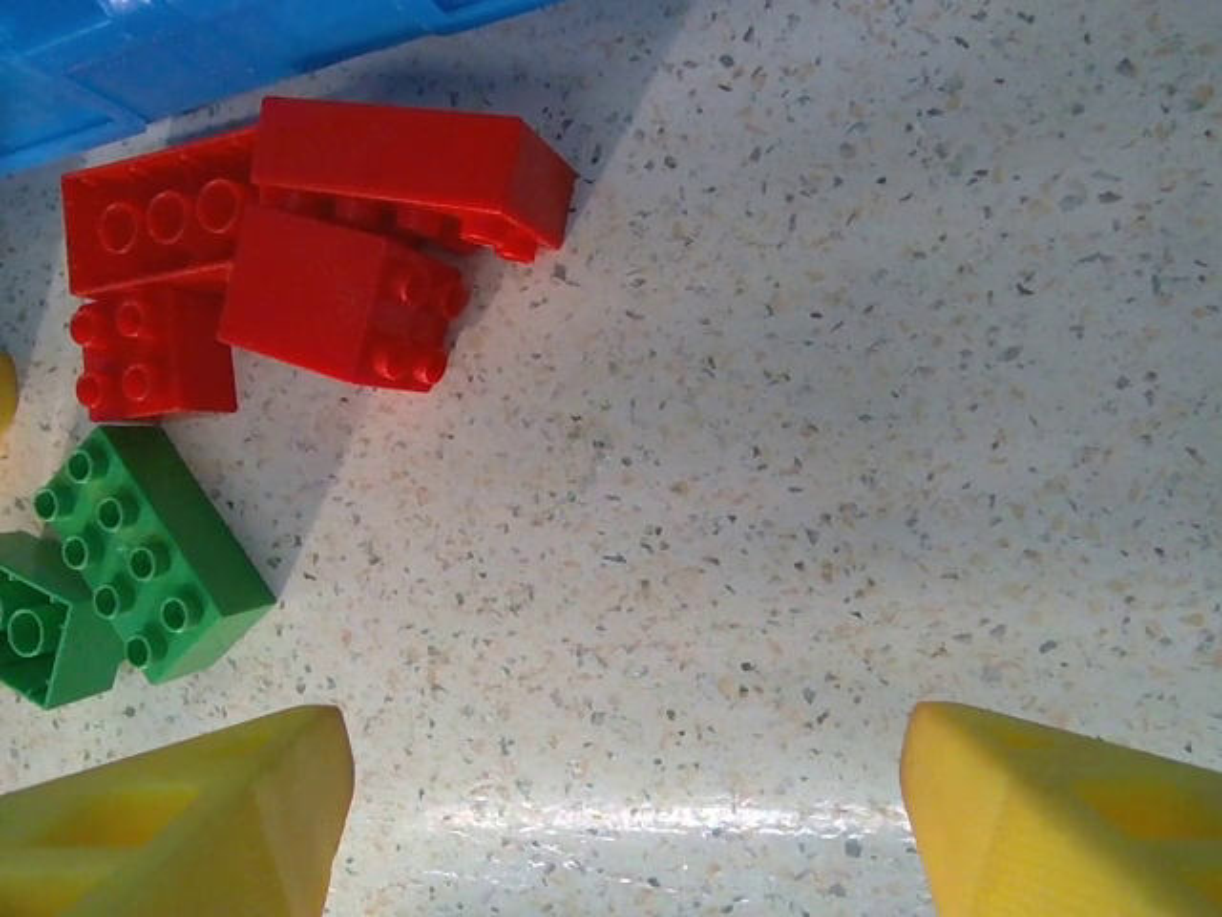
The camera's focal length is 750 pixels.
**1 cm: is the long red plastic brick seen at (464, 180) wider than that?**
yep

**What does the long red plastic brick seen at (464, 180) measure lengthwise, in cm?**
approx. 7.0 cm

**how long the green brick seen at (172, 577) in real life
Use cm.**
approx. 6.5 cm

